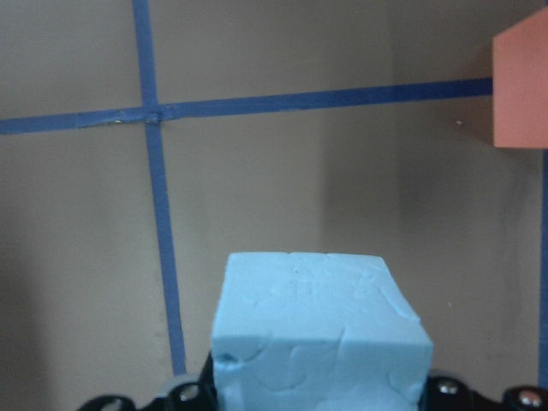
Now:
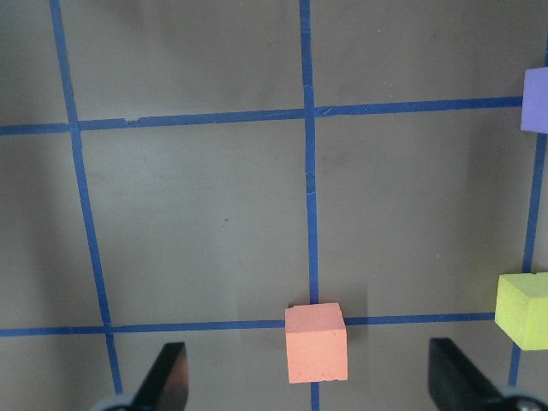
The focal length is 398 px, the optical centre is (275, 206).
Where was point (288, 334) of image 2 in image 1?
out of view
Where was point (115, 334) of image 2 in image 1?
out of view
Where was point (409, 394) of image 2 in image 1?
out of view
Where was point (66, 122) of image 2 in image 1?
out of view
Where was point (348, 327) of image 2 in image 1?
out of view
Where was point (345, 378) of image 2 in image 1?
out of view
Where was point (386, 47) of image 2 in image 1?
out of view
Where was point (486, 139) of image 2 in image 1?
out of view
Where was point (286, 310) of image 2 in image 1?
out of view
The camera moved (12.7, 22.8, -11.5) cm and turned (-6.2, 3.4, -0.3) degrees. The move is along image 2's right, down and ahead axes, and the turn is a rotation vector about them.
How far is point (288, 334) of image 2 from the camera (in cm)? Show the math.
Match in image 1: out of view, so can't triangulate
Estimated depth ≈ 40.0 cm
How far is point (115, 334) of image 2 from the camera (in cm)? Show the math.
Match in image 1: out of view, so can't triangulate
Estimated depth ≈ 47.4 cm
